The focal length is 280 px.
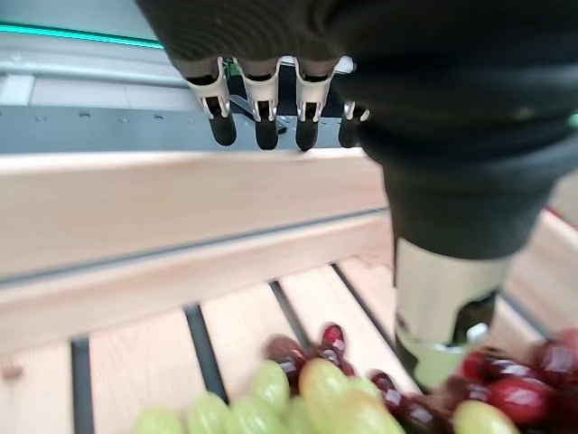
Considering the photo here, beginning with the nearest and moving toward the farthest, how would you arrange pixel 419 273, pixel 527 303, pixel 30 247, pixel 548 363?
1. pixel 419 273
2. pixel 30 247
3. pixel 548 363
4. pixel 527 303

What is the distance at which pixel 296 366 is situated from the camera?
0.154 metres

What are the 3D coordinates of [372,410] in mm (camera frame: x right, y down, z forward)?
(30, 68, 109)

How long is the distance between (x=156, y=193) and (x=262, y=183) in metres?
0.055

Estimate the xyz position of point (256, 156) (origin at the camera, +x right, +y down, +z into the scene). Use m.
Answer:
(-0.021, -0.040, 0.148)

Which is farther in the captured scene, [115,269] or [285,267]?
[285,267]

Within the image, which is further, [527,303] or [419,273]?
[527,303]

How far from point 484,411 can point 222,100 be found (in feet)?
0.583

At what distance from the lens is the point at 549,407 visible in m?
0.138

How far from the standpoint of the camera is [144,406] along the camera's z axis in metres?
0.154

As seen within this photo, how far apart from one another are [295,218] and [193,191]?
0.077 meters

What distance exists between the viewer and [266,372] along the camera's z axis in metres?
0.147

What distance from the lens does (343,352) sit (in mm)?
184

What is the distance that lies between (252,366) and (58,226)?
0.421ft

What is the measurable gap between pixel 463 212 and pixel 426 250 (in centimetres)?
1.3

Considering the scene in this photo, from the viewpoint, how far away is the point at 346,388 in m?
0.129

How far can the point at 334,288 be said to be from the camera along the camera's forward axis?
0.243 m

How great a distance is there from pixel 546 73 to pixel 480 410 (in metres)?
0.135

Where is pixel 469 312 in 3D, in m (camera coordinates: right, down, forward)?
(0.043, 0.019, 0.070)

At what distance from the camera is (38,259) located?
129 millimetres

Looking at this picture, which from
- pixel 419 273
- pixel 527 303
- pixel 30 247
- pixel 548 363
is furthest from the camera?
pixel 527 303

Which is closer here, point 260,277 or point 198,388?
point 198,388

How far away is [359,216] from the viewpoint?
0.237 metres
